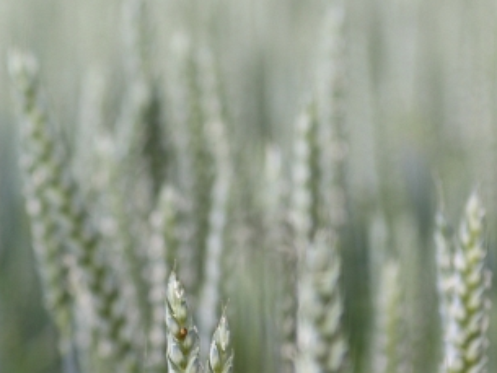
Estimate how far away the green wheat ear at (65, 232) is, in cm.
161.2
